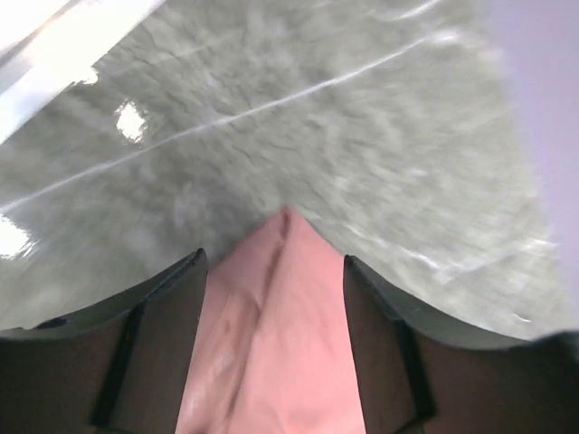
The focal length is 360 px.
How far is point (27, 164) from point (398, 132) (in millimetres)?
246

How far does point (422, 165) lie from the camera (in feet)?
0.997

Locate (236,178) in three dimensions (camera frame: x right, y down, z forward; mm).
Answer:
(-33, -26, 228)

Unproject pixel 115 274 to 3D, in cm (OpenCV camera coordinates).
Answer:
(-10.2, 3.3, 20.7)

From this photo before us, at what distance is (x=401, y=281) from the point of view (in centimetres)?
33.1

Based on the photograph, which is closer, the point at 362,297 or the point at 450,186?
the point at 362,297

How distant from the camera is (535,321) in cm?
49.6

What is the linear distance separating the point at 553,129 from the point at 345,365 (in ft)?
0.958

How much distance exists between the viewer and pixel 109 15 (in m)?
0.172

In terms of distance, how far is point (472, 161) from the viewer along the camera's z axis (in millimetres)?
335

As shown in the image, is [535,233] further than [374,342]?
Yes

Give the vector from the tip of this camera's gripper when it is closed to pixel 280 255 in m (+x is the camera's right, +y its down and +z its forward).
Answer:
(0.001, 0.009, 0.109)

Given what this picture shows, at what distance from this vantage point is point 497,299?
0.427 meters

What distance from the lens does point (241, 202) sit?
234mm

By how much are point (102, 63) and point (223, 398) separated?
0.239 m

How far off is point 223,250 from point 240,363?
0.313ft

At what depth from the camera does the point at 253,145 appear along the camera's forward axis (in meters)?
0.228

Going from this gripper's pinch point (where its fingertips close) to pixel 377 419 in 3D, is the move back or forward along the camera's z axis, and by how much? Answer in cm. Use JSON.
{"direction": "back", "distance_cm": 5.7}

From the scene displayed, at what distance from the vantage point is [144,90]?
0.190m

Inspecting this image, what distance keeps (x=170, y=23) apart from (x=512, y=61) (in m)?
0.283

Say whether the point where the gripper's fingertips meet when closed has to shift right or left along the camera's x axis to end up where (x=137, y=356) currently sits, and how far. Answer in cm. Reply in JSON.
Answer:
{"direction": "left", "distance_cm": 3.0}

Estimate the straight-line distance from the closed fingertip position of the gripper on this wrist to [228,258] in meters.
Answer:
0.096

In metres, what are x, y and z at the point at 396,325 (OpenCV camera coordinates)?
(0.024, 0.023, 0.078)

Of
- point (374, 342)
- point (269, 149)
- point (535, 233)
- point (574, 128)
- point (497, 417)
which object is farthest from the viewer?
point (535, 233)

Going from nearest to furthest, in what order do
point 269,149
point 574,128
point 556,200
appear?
1. point 269,149
2. point 574,128
3. point 556,200

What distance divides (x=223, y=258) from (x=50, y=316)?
10.3 centimetres
